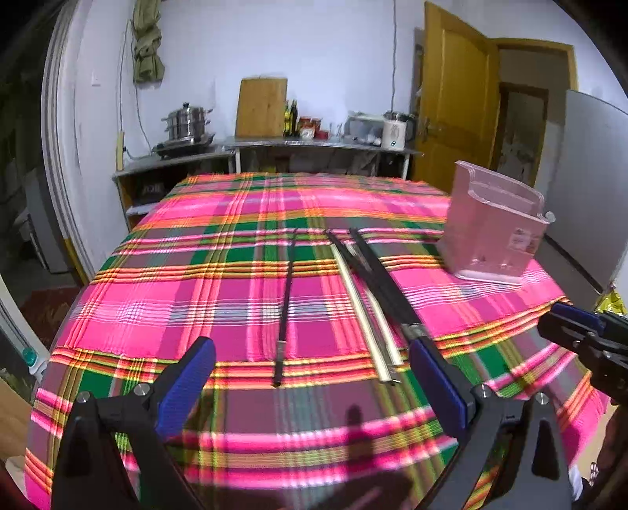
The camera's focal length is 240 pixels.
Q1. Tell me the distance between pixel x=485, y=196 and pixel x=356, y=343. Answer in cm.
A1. approx 25.8 cm

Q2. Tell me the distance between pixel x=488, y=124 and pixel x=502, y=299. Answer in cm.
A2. approx 199.2 cm

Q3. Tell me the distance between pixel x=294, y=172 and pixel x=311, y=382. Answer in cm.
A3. approx 155.8 cm

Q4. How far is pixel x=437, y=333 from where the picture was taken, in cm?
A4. I'd estimate 20.2 cm.

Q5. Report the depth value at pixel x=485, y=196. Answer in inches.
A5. Depth: 9.8 in.

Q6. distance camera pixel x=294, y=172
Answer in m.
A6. Roughly 1.532 m from the viewpoint.

